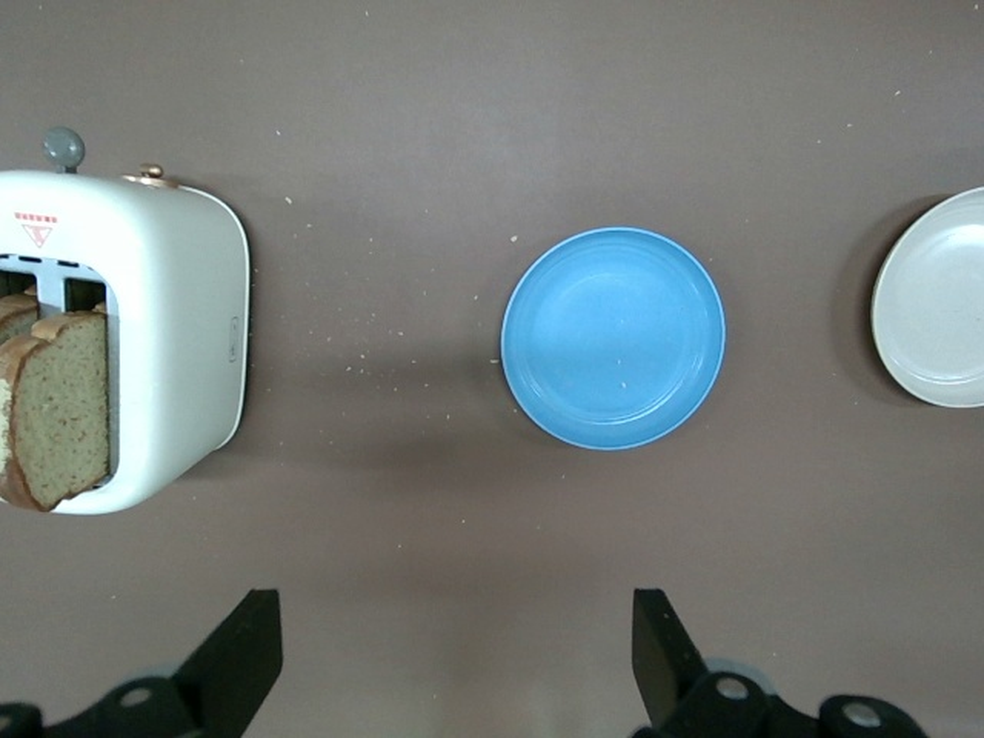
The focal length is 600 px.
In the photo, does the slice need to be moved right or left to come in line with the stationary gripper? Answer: right
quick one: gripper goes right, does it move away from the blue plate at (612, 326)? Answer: no
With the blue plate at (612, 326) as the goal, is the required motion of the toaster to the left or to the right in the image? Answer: right
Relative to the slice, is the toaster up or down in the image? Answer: up
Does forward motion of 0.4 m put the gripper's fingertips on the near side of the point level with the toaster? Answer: no
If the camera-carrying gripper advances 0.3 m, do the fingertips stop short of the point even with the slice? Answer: no
